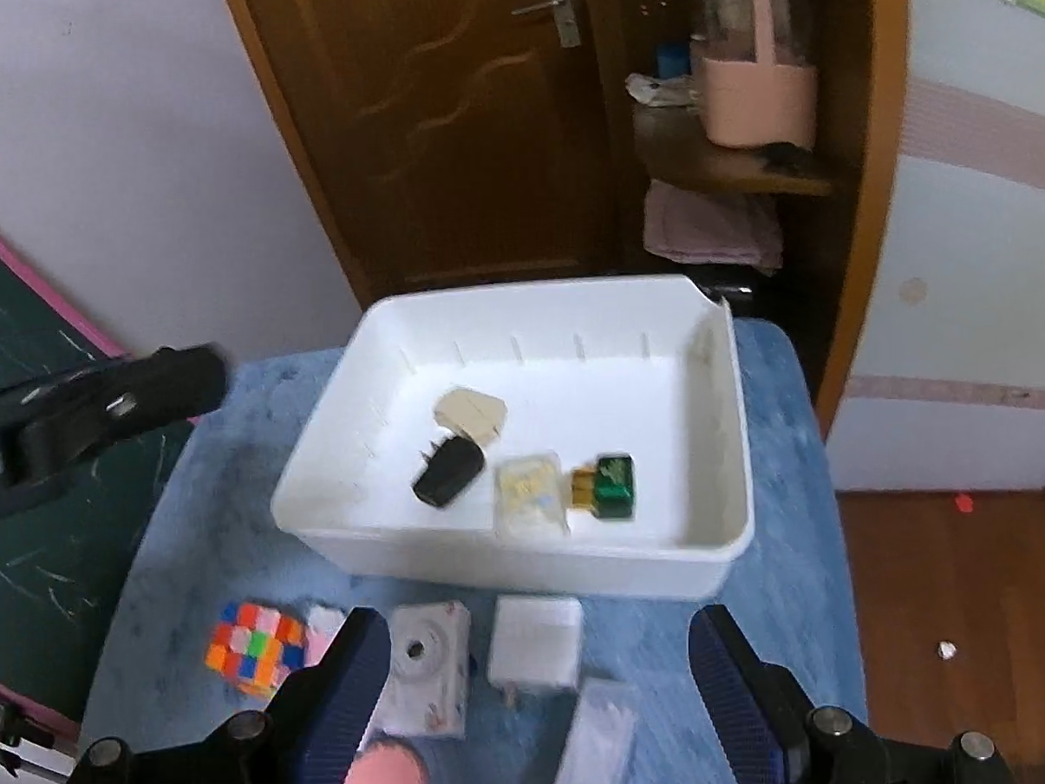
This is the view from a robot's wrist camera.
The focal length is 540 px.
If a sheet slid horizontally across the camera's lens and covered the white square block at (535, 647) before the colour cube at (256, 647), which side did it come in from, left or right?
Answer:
Right.
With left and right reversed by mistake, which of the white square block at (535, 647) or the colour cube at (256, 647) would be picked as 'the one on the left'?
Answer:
The white square block.
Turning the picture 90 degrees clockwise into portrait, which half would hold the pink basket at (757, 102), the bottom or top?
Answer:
Bottom.
